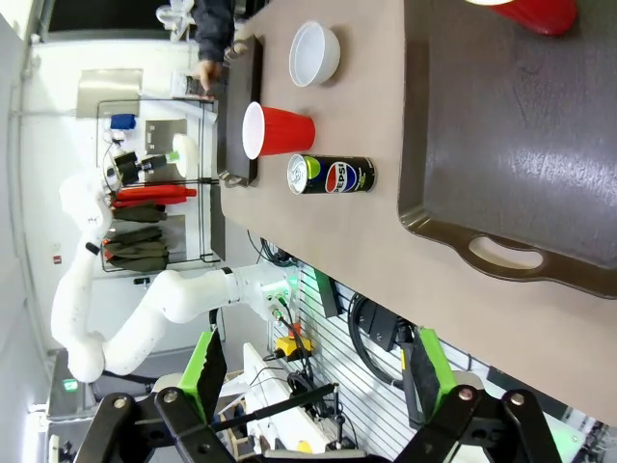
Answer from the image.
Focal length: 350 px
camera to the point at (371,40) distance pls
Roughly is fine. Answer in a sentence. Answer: The point at (371,40) sits 45 cm from the camera.
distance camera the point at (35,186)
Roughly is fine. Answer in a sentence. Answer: The z-distance from the camera to the point at (35,186) is 344 cm.
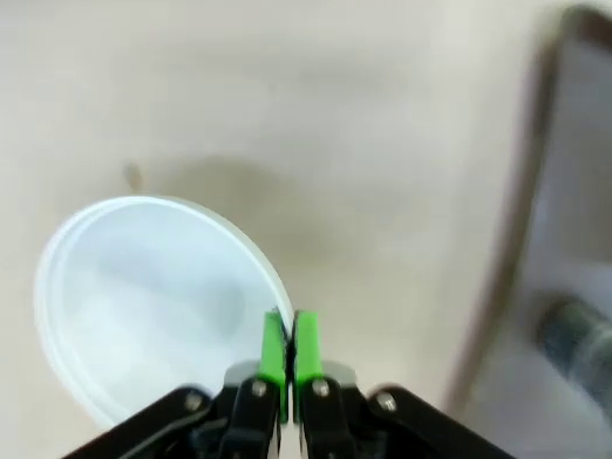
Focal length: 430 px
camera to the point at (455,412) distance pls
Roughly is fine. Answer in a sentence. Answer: The point at (455,412) sits 29 cm from the camera.
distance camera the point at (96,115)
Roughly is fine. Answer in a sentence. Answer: The z-distance from the camera to the point at (96,115) is 23 cm.
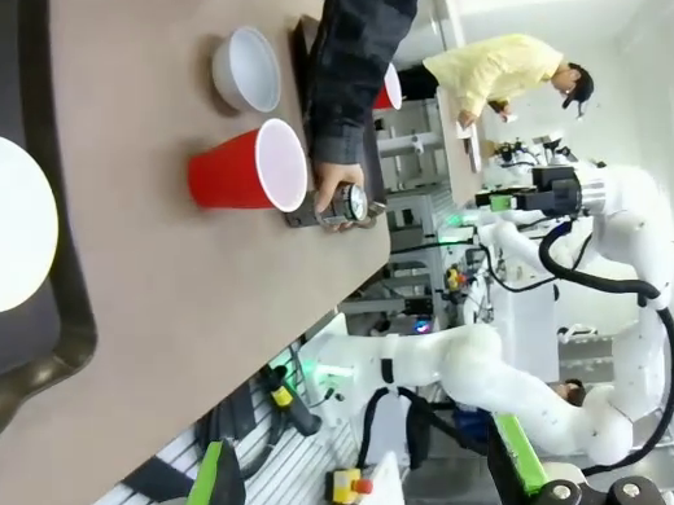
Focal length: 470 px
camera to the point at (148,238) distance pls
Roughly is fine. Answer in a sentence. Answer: The point at (148,238) sits 50 cm from the camera.
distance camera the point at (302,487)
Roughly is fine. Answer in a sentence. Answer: The z-distance from the camera to the point at (302,487) is 105 cm.
